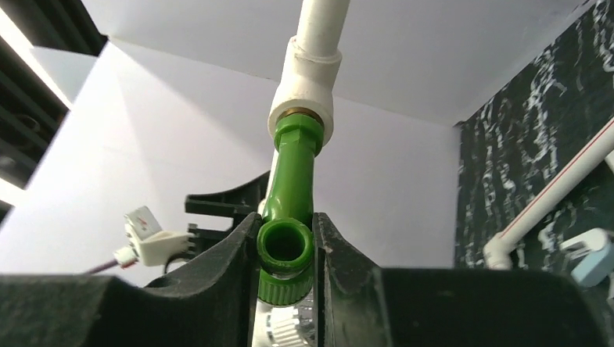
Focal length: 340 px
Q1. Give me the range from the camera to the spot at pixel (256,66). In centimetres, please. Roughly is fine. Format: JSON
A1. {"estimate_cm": 87}

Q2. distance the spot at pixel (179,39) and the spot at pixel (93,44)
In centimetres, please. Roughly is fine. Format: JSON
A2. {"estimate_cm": 212}

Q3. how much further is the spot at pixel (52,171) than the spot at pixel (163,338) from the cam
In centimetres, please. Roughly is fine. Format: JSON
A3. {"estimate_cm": 69}

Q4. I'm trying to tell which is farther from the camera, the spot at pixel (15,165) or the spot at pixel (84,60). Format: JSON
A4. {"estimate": "spot at pixel (15,165)"}

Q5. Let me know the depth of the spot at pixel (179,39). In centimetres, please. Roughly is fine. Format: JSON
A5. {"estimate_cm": 84}

